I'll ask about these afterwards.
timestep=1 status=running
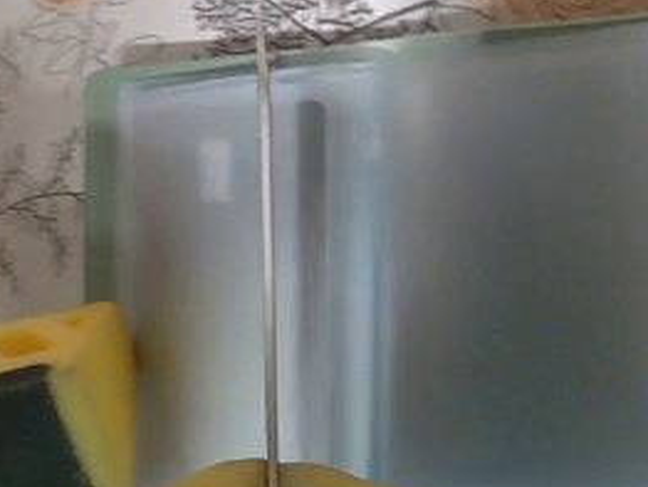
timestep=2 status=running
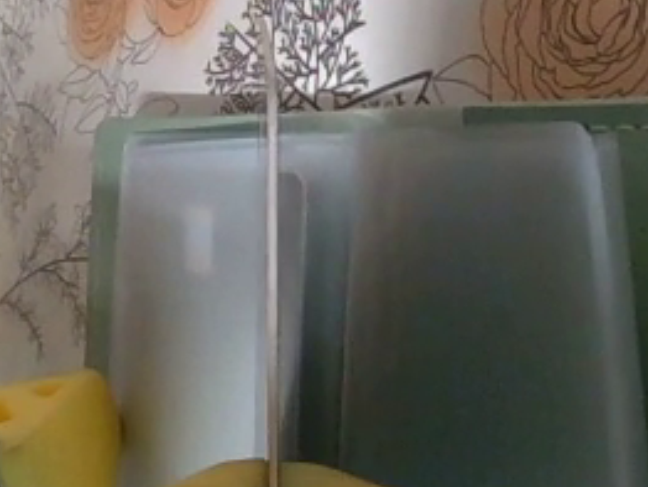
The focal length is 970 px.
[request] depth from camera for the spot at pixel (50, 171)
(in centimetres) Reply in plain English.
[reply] Relative to the camera, the spot at pixel (50, 171) sits at a depth of 24.0 cm.
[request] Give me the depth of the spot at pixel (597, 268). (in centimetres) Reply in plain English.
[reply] Looking through the camera, the spot at pixel (597, 268) is about 9.6 cm away.
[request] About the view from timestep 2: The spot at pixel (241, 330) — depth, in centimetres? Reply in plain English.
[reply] Relative to the camera, the spot at pixel (241, 330) sits at a depth of 14.3 cm.
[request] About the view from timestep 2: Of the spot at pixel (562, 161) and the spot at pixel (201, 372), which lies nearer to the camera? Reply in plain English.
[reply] Comparing the spot at pixel (562, 161) and the spot at pixel (201, 372), the smaller distance from the camera belongs to the spot at pixel (562, 161).
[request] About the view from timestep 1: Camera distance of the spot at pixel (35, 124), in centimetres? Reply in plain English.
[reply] From the lens, the spot at pixel (35, 124) is about 23.8 cm away.
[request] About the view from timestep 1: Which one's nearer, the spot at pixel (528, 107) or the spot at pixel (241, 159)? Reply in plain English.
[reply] In the comparison between the spot at pixel (528, 107) and the spot at pixel (241, 159), the closer to the camera is the spot at pixel (528, 107).
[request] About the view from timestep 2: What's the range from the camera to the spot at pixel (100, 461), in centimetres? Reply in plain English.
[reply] As far as I can tell, the spot at pixel (100, 461) is 16.5 cm from the camera.
